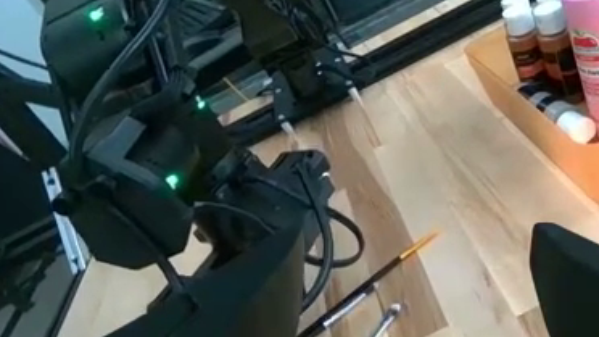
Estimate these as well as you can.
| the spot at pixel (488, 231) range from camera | 409 mm. |
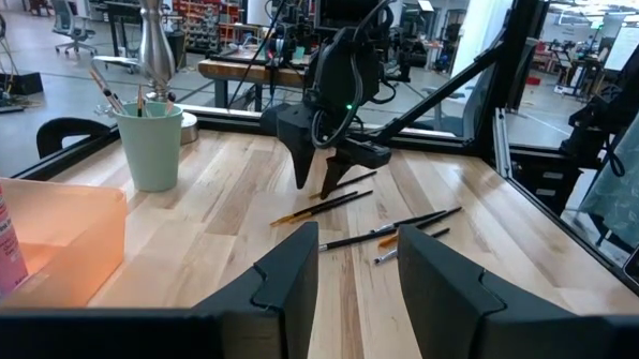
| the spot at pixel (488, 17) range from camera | 3654 mm. |
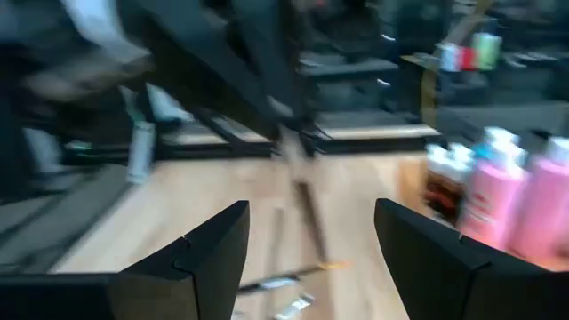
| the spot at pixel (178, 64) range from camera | 125 mm. |
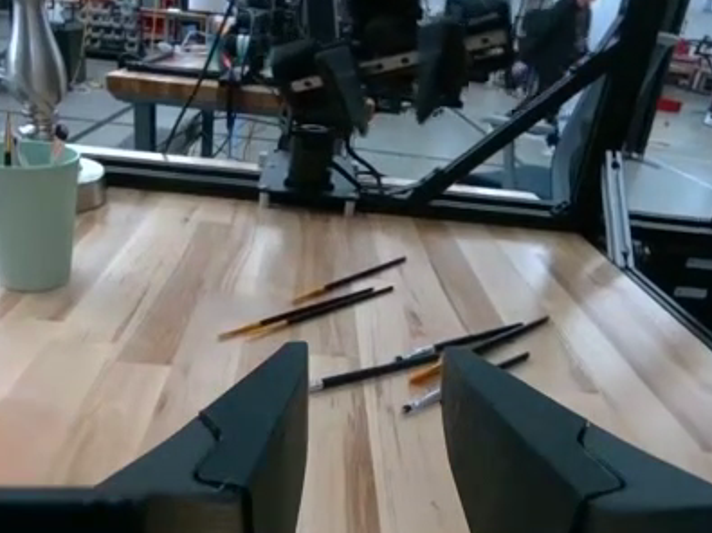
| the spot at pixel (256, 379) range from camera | 89 mm. |
